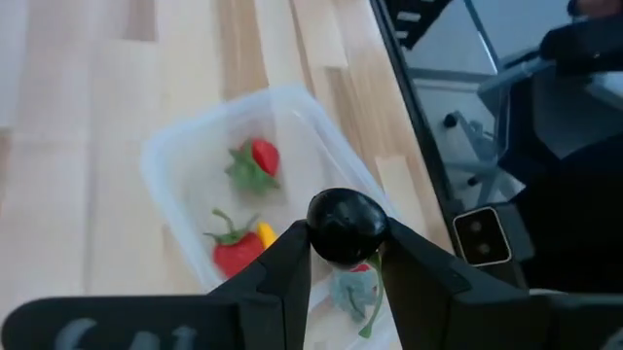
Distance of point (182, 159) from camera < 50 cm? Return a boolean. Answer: True
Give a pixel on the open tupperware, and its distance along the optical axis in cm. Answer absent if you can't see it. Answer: (196, 146), 24.2 cm
